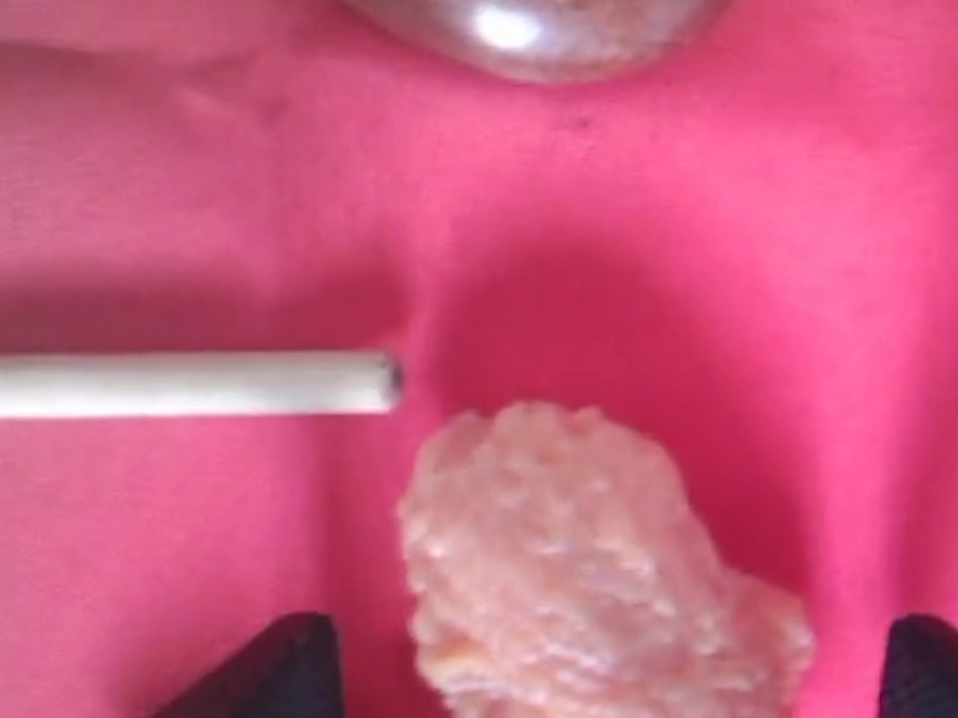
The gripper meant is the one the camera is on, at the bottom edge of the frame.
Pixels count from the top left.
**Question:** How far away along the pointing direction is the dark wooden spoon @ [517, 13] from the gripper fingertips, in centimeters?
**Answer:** 0.7 cm

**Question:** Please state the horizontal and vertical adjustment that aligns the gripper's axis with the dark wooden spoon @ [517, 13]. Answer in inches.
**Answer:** left: 0.4 in, up: 2.9 in

